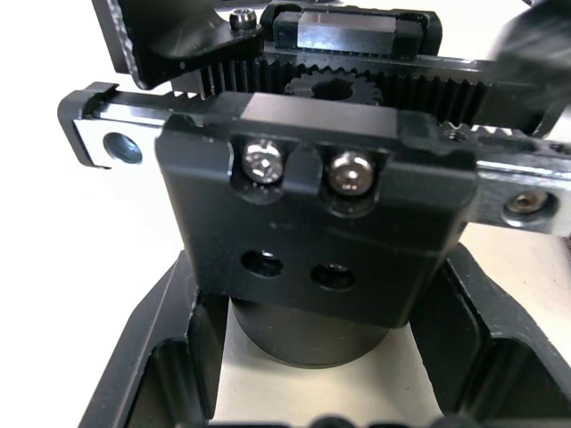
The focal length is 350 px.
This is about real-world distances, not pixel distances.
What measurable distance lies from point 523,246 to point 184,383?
108 millimetres

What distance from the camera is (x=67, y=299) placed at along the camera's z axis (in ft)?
0.327

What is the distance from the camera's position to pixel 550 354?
5.3cm

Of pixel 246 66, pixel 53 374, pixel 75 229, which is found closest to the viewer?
pixel 246 66

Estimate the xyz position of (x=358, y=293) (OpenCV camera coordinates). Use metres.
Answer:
(0.011, 0.012, 0.052)

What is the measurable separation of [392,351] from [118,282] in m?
0.080

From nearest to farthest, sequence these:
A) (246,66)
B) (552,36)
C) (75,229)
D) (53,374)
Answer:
1. (552,36)
2. (246,66)
3. (53,374)
4. (75,229)

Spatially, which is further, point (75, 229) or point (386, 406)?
point (75, 229)

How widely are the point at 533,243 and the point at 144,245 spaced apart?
0.126m

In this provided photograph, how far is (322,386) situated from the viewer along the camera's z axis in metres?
0.084

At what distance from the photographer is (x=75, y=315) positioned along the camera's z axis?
9.6 centimetres

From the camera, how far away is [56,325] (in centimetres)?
9.4

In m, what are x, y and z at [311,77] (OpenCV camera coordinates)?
(0.004, -0.024, 0.061)

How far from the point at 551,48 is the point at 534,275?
8.1 centimetres

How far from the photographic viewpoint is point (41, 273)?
0.106m

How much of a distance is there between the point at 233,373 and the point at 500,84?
0.085 m

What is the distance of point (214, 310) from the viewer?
0.226 feet

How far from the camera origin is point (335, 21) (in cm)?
6.4

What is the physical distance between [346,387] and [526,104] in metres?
0.072

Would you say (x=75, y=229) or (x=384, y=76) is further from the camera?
(x=75, y=229)

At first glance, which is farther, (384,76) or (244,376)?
(244,376)

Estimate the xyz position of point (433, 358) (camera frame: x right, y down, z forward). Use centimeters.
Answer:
(2.9, 2.9, 6.9)

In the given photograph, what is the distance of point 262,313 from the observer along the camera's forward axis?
2.85 inches
